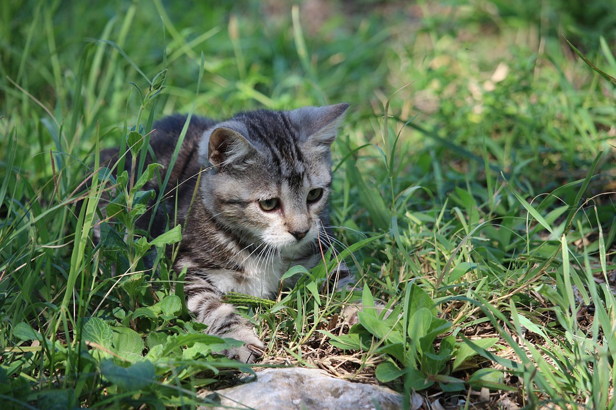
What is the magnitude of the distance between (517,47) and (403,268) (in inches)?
123

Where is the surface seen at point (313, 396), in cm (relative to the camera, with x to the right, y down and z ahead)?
(2, 73, 207)

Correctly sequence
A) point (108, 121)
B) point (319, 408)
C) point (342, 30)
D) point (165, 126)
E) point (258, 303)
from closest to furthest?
point (319, 408) → point (258, 303) → point (165, 126) → point (108, 121) → point (342, 30)

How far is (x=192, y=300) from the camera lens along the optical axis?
261 centimetres

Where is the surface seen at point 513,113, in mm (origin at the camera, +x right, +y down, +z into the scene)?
(1546, -692, 4074)

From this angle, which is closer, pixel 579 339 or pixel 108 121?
pixel 579 339

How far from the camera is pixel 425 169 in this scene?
372cm

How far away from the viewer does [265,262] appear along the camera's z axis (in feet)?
9.05

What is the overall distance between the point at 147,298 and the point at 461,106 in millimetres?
3101

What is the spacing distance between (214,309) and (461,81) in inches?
127

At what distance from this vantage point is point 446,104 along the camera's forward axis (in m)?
4.27

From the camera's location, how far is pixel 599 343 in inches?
89.0

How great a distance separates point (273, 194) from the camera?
260 centimetres

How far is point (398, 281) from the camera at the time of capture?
106 inches

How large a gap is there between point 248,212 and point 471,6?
4118 mm

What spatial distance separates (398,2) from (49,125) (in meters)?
4.64

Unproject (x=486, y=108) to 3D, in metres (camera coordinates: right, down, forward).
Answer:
(1.41, -0.76, 4.28)

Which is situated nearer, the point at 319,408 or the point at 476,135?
the point at 319,408

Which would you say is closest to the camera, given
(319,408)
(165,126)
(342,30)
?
(319,408)

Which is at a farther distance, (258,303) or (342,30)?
(342,30)

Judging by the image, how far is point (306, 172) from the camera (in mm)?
2701

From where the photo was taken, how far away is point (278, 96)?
4.79m

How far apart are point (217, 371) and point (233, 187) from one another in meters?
0.94
